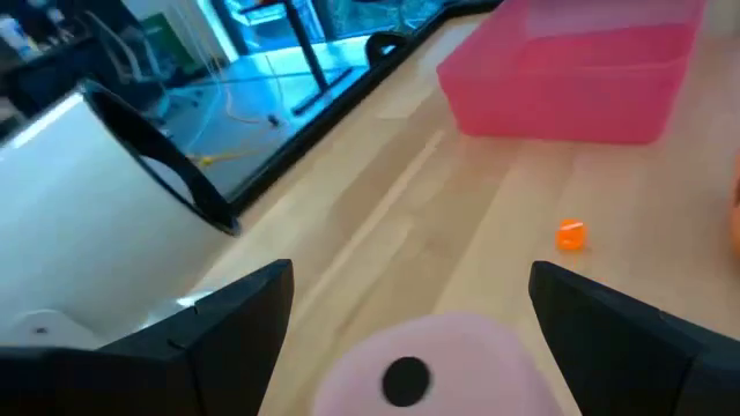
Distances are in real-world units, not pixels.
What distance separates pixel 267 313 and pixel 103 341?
0.457 feet

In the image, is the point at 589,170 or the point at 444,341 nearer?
the point at 444,341

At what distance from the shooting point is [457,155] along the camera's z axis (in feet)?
1.111

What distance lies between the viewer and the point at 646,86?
23.7cm

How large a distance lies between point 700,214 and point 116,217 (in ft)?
1.009

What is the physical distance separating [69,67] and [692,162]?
3841 mm

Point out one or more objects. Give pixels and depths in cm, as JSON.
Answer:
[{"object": "pink die", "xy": [423, 365], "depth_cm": 12.1}]

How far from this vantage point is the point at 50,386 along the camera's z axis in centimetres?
3.7

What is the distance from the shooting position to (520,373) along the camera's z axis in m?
0.111

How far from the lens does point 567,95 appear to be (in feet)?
0.883

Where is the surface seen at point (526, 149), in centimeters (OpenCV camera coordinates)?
(12.9, -5.2, 31.4)

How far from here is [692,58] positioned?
1.110 feet

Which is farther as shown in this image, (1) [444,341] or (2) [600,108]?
(2) [600,108]

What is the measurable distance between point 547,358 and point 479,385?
9.4 cm

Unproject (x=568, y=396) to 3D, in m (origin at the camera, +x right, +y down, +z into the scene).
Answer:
(0.089, 0.085, 0.170)

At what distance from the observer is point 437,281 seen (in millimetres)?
242

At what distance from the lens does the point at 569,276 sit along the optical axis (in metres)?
0.092

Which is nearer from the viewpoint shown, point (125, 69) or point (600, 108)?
point (600, 108)
